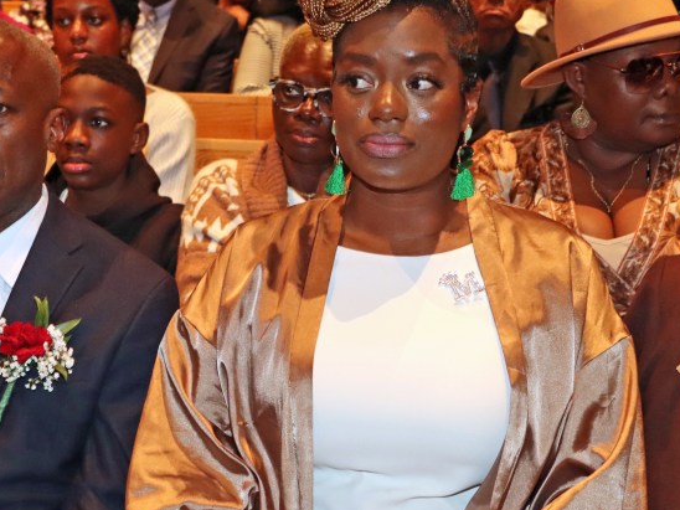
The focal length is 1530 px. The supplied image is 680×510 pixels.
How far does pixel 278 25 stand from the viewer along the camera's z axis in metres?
7.62

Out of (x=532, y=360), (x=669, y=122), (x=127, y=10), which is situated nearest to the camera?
(x=532, y=360)

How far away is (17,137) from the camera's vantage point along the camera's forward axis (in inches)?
124

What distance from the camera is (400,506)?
108 inches

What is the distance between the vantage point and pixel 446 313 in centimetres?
277

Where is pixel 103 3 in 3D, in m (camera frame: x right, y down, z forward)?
(-0.84, -0.90, 5.48)

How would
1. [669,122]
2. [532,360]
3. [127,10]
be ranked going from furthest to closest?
[127,10] > [669,122] > [532,360]

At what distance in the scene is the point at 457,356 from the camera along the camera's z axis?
108 inches

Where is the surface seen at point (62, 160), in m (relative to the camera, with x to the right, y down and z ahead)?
(-0.79, -0.27, 4.37)

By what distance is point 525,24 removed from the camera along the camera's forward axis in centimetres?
760

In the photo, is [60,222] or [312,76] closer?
[60,222]

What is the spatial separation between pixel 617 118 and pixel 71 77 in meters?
1.59

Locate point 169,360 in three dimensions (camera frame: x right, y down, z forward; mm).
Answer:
(-315, 194, 2806)

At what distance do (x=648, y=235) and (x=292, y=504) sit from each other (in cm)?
142

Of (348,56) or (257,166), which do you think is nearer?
(348,56)

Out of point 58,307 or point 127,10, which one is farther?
point 127,10

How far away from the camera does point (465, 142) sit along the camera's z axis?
2.90 m

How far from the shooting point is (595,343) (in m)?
2.73

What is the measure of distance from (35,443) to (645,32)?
1855mm

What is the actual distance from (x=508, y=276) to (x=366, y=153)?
34cm

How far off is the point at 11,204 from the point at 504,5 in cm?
358

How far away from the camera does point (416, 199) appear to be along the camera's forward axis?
2.86 meters

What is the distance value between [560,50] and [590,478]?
1784mm
